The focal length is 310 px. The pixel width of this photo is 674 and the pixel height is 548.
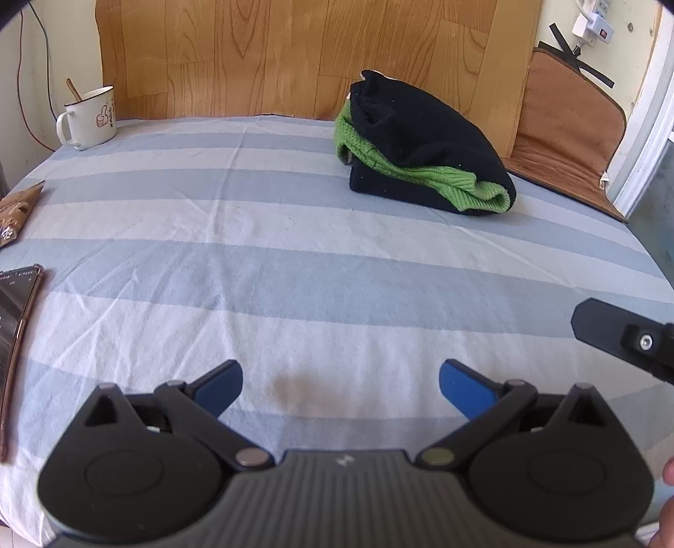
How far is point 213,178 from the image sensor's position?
0.288m

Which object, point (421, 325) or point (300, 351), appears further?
point (421, 325)

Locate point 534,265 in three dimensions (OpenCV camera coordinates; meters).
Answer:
(0.188, -0.025, 0.270)

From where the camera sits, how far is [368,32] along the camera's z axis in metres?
0.366

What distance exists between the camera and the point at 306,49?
0.385 meters

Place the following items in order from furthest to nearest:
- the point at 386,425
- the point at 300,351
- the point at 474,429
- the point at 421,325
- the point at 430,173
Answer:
the point at 430,173, the point at 421,325, the point at 300,351, the point at 386,425, the point at 474,429

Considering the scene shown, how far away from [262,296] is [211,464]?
152mm

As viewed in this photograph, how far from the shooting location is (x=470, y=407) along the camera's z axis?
0.111m

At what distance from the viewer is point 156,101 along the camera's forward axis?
1.338ft

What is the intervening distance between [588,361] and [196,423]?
0.927ft

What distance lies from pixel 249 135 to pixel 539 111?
51.6 centimetres

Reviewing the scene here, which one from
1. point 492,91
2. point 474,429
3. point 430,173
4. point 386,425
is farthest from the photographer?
point 492,91

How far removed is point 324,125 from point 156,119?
1.008 ft

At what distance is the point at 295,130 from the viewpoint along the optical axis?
0.406m

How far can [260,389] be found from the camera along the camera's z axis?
16.1 centimetres

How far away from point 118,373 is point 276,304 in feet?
0.367

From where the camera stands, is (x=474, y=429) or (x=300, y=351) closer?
(x=474, y=429)

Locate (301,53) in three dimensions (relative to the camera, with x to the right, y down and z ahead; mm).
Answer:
(-66, -374, 390)

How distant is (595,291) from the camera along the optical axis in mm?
266

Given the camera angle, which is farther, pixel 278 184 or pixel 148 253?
pixel 278 184

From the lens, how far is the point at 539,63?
0.368 meters

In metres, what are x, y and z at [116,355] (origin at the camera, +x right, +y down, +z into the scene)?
(-0.140, 0.040, 0.154)

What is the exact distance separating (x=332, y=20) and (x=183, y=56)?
248 millimetres
